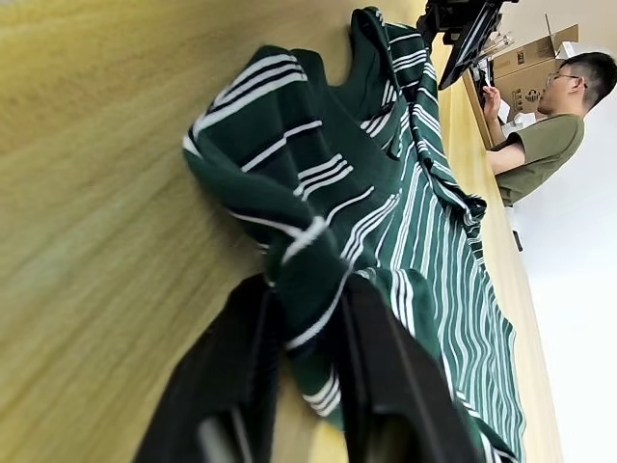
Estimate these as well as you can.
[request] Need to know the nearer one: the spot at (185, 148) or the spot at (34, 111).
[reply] spot at (34, 111)
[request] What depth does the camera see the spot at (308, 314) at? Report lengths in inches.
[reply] 3.0
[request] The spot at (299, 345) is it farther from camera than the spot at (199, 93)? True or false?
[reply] false
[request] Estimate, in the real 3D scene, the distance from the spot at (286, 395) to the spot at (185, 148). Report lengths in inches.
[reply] 3.5
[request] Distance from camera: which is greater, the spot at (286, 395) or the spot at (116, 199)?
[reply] spot at (286, 395)
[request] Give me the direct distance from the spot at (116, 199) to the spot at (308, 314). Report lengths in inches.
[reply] 2.3
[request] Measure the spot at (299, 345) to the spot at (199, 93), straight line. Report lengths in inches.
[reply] 3.6
